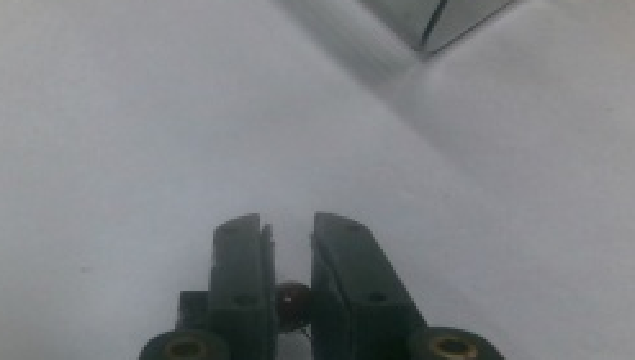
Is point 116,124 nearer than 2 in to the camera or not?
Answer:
nope
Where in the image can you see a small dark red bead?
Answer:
289,302
